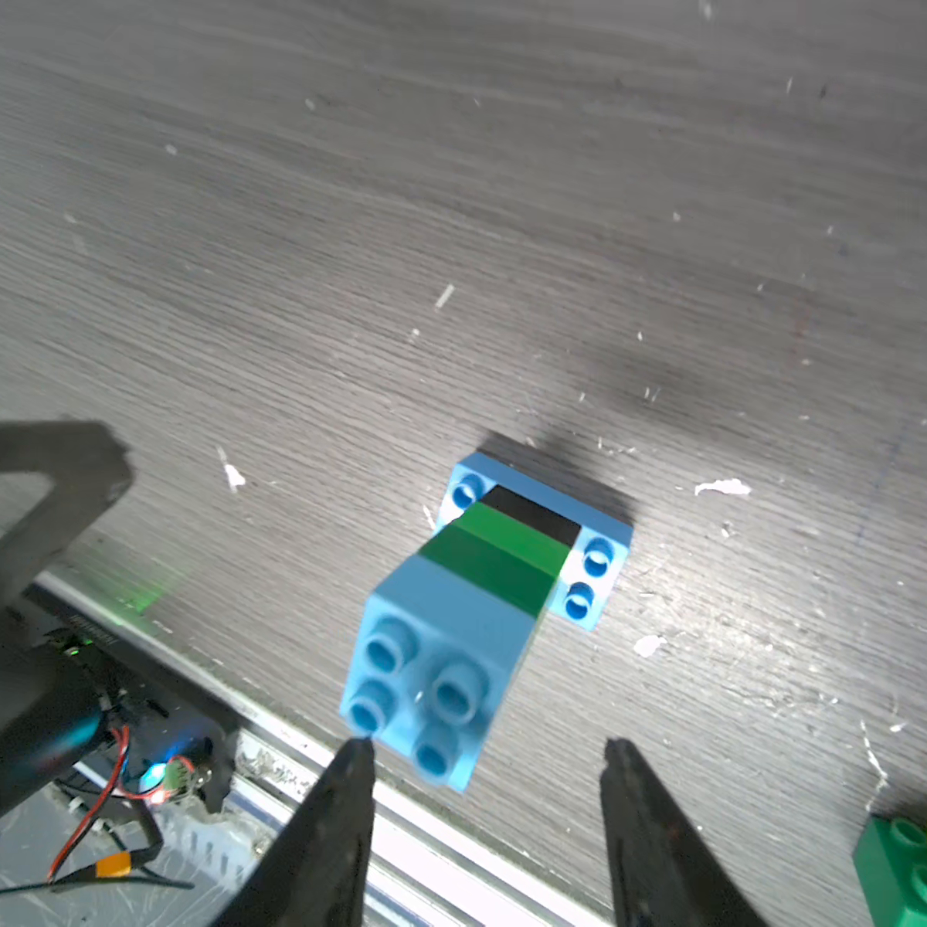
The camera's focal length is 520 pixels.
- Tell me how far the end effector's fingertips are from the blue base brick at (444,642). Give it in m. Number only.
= 0.023
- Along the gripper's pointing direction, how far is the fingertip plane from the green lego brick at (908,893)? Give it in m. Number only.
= 0.022
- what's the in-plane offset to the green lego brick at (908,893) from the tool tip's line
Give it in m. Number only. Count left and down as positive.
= (-0.119, 0.082)
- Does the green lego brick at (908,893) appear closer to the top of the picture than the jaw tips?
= no
